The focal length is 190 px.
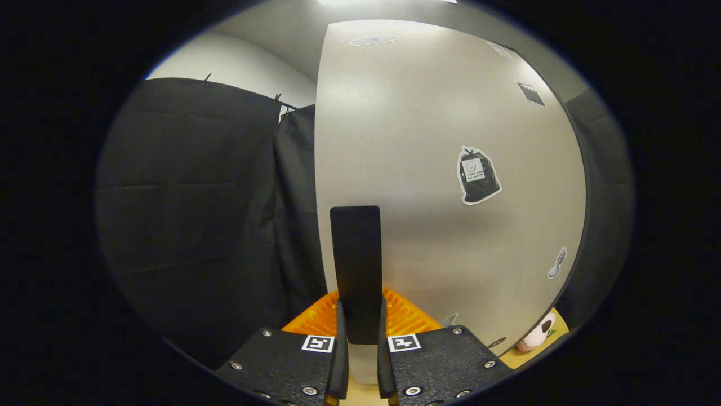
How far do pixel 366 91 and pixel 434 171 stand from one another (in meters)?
0.109

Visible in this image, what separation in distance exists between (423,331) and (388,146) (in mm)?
155

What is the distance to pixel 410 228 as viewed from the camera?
0.147 m

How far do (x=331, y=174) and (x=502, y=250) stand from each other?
187 millimetres

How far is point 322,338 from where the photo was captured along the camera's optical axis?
0.066 metres

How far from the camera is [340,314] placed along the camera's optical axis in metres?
0.101

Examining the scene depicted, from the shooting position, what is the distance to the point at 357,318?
11.9 cm

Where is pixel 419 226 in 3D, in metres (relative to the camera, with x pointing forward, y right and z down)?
(0.146, 0.049, 0.019)

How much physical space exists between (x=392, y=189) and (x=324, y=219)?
64mm

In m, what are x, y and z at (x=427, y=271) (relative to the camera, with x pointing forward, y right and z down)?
(0.148, 0.061, 0.067)

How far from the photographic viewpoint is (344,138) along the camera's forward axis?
0.485ft

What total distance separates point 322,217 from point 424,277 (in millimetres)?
113

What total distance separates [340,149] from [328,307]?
14.6cm

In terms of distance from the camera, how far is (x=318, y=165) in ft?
0.497

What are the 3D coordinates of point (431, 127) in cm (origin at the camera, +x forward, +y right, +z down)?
(13.5, 6.1, -8.0)

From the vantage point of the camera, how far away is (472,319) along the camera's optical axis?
145mm

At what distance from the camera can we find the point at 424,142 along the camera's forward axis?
13.8 cm

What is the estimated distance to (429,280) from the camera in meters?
0.149
